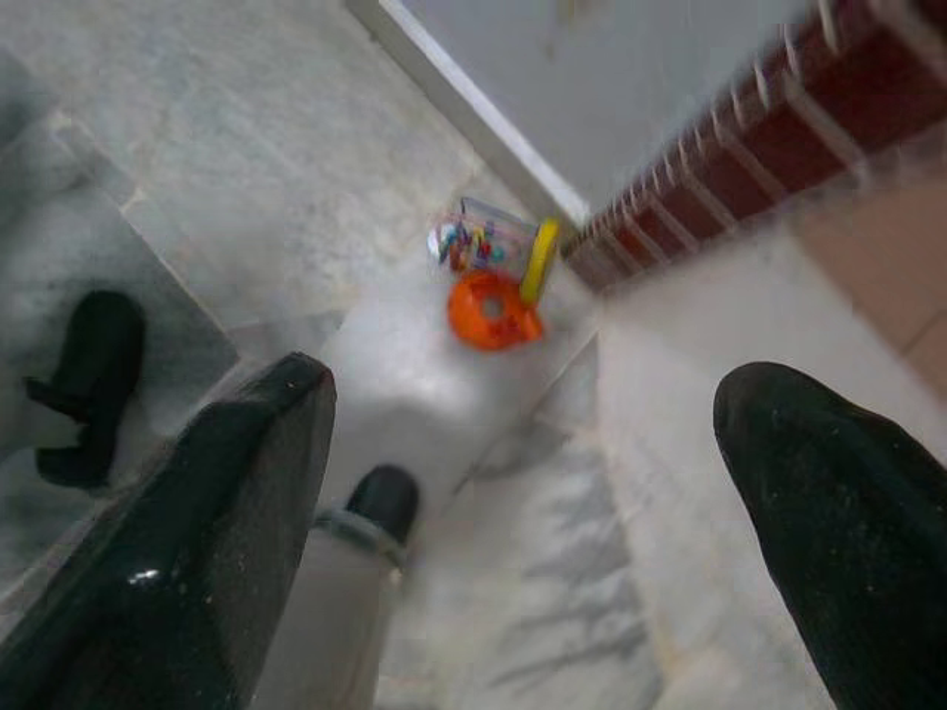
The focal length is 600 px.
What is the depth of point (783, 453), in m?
0.081
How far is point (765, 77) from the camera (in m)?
0.252
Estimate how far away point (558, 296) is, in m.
0.643
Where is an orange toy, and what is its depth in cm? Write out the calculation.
Location: (489, 314)
Opposite edges: (481, 272), (503, 348)
Size in the image = sqrt((503 - 481)^2 + (348 - 272)^2) = 79 px
Actual size: about 8.2 cm
Distance from the camera = focal length * actual size / size in the image = 600 * 8.2 / 79 = 62.3 cm
